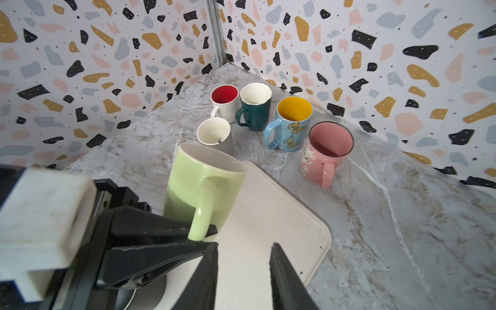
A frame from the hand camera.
<question>Could you estimate how far the pale green mug at 203,182 is from the fingertips of the gripper?</question>
<answer>0.070 meters.</answer>
